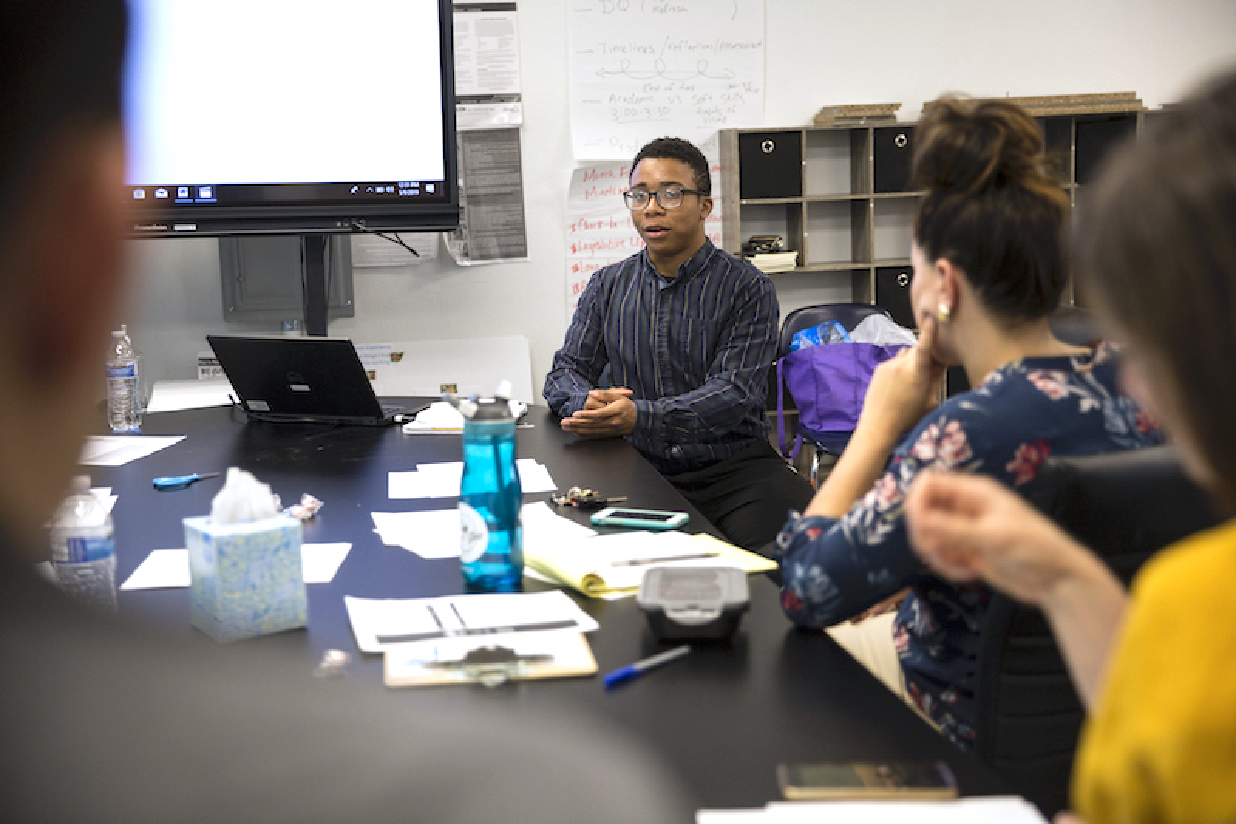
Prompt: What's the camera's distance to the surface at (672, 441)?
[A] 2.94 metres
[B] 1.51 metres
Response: [A] 2.94 metres

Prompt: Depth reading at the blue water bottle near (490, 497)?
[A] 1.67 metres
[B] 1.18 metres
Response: [A] 1.67 metres

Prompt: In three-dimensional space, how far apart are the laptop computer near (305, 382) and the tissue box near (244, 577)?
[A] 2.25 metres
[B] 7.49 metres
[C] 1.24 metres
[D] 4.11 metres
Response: [C] 1.24 metres

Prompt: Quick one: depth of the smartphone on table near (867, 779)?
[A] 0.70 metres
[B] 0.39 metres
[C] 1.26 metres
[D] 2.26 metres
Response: [C] 1.26 metres

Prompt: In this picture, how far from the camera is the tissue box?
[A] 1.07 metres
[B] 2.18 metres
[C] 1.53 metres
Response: [C] 1.53 metres

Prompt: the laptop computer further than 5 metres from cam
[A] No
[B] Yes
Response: [A] No

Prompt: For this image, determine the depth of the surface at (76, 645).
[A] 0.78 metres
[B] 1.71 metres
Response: [A] 0.78 metres

